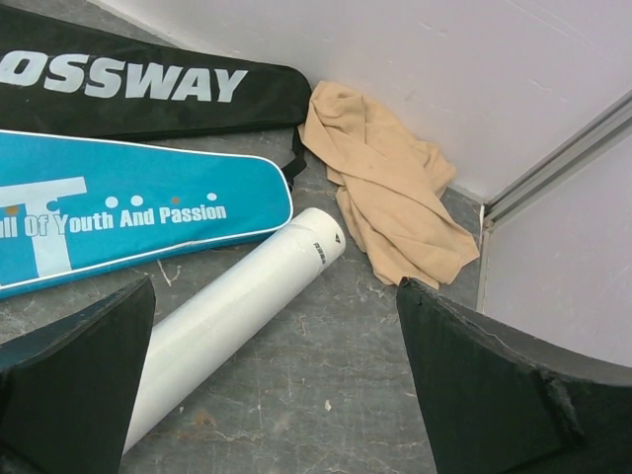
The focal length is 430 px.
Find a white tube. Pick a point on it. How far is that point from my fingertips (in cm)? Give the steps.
Where the fingertips would meet: pixel (275, 286), depth ≈ 15.0 cm
White tube: pixel (202, 333), depth ≈ 36.5 cm
Forward = object depth - fingertip depth = 36.5 - 15.0 = 21.5 cm
Right of the fingertips ≈ -6.5 cm
Down from the fingertips ≈ 6.4 cm
Distance = √(forward² + right² + down²) = √(21.5² + (-6.5)² + 6.4²) = 23.4 cm
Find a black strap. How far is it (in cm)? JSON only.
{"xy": [295, 167], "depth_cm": 53.1}
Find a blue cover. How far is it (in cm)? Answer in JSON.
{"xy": [7, 212], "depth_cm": 38.8}
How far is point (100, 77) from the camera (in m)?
0.51
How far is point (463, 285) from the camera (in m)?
0.55
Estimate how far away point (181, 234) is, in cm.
43.0
